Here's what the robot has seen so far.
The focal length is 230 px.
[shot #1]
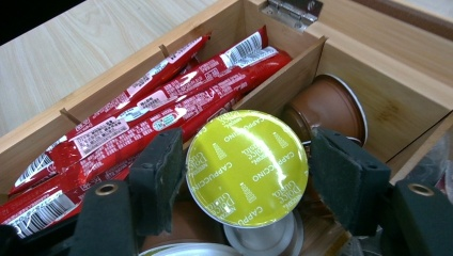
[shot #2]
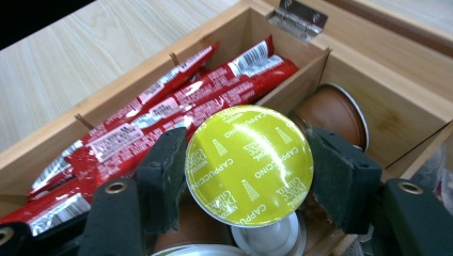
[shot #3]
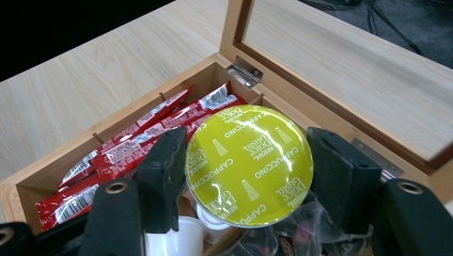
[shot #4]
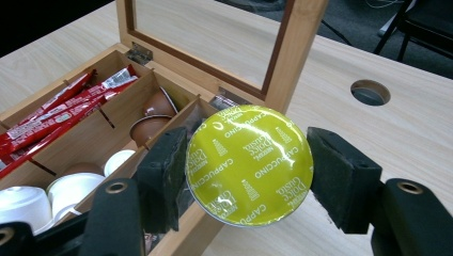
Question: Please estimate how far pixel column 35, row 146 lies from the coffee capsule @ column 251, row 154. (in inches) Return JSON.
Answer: {"value_in": 8.5}

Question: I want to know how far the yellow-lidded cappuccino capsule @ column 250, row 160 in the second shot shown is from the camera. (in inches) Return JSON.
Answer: {"value_in": 3.3}

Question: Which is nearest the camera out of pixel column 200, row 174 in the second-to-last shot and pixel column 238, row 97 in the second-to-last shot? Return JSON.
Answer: {"value": "pixel column 200, row 174 in the second-to-last shot"}

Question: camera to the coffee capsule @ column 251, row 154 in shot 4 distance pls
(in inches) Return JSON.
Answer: {"value_in": 3.3}

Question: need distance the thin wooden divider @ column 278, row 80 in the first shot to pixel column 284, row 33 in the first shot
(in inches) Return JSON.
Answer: {"value_in": 1.7}

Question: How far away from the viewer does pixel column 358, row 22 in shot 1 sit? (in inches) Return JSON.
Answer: {"value_in": 4.9}

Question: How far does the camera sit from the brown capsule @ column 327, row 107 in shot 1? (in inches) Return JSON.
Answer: {"value_in": 5.1}

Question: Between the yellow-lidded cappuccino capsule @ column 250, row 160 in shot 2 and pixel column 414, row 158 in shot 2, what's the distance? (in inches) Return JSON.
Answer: {"value_in": 3.1}

